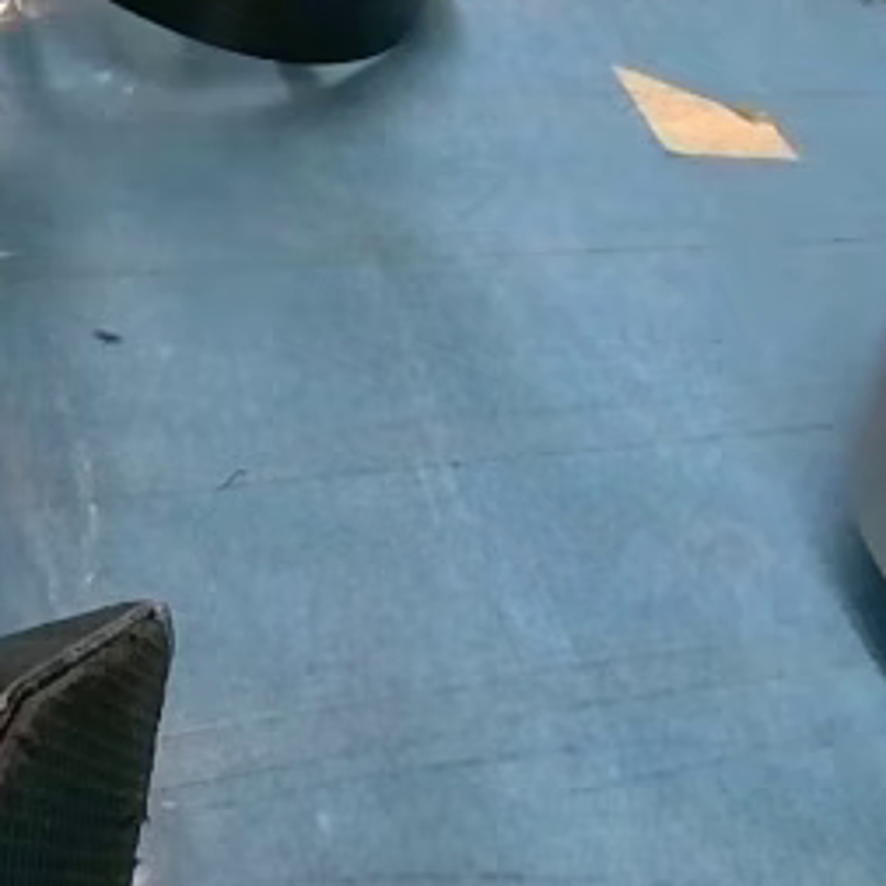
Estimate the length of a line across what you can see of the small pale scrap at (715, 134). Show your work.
Physical size: about 3.1 cm
Edges: (632, 103), (783, 160)
Size in the image = sqrt((783 - 632)^2 + (160 - 103)^2) = 161 px
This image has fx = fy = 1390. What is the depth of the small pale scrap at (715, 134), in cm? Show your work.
Distance from the camera = focal length * physical size / size in the image = 1390 * 3.1 / 161 = 26.8 cm
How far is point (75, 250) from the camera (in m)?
0.206
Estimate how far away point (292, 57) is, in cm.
23.5
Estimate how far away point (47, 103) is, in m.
0.229
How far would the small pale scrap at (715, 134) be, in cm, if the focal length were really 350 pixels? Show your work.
Distance from the camera = focal length * physical size / size in the image = 350 * 3.1 / 161 = 6.7 cm
